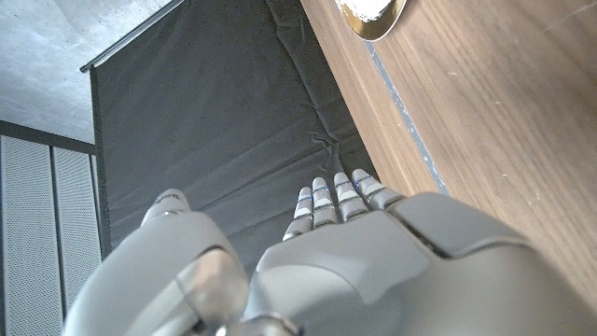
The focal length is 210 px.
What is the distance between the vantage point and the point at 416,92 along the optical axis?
22.9 centimetres

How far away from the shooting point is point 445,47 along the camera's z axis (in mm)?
168

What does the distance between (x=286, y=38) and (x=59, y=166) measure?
1498mm

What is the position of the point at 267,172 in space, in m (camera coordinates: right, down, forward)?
(-0.074, -0.004, 0.578)

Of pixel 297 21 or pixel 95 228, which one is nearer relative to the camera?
pixel 297 21

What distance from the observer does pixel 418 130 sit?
0.833 ft

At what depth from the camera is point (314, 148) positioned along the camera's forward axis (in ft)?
1.830

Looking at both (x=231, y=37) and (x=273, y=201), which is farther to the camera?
(x=231, y=37)

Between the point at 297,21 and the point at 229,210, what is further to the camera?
the point at 297,21

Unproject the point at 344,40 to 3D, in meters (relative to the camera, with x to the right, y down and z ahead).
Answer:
(0.095, -0.228, 0.388)

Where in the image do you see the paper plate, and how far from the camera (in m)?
(371, 14), 0.245 m

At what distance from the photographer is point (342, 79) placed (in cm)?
50.1

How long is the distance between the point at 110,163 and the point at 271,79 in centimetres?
63.0

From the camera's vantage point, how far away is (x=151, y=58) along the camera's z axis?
78.5cm

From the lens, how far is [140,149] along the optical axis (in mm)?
706

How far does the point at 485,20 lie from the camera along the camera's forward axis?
0.426 ft

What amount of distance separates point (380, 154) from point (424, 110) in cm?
21.7

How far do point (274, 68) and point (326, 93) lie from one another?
18.4 centimetres
